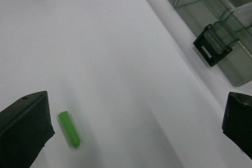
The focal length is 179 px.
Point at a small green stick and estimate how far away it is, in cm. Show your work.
Location: (69, 128)
Edge pixels: (61, 112), (77, 147)
Size in the image = √((77 − 61)² + (147 − 112)²) = 38 px
Real size ≈ 2.7 cm
Distance = focal length × real size / size in the image = 179 × 2.7 / 38 = 12.7 cm
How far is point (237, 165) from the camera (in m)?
0.126
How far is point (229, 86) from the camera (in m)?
0.150
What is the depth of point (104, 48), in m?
0.154
